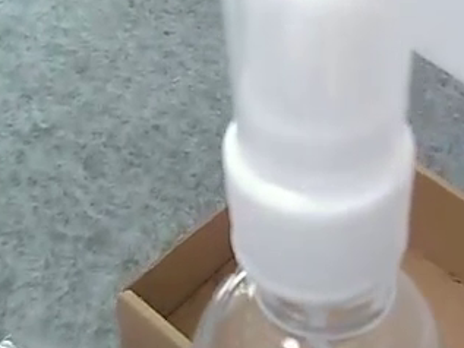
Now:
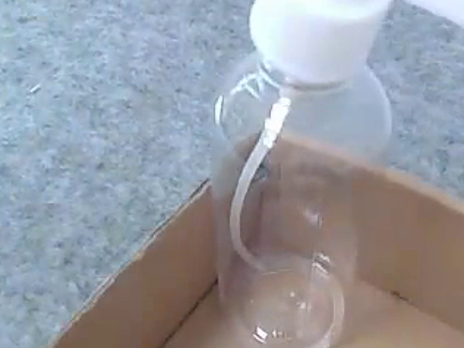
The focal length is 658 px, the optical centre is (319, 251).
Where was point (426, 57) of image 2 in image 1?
[427, 93]
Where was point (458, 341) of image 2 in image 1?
[422, 261]
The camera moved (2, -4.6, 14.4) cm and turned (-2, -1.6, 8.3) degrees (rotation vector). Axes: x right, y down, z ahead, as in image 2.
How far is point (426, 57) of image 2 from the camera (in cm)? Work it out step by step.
Match in image 1: (427, 93)
Lens distortion: small
Corrected for the turn = (427, 93) rotated by (2, 1.6, -8.3) degrees = (421, 52)
Disparity in x = 421 − 426 = -5 px, too small to triangulate
Depth by eye ≈ 30.0 cm
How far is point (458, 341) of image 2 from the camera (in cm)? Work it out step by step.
Match in image 1: (422, 261)
Lens distortion: small
Corrected for the turn = (422, 261) rotated by (2, 1.6, -8.3) degrees = (440, 222)
Disparity in y = 222 − 341 = -119 px
Pixels from centre = 222 − 251 = -29 px
Depth = (focal length × move down − pixels from centre × move ahead) ÷ disparity = (658 × (-4.6) − (-29) × 14.4) ÷ (-119) = (-3026.8 − (-417.6)) ÷ (-119) = -2609.2 ÷ (-119) = 21.9 cm
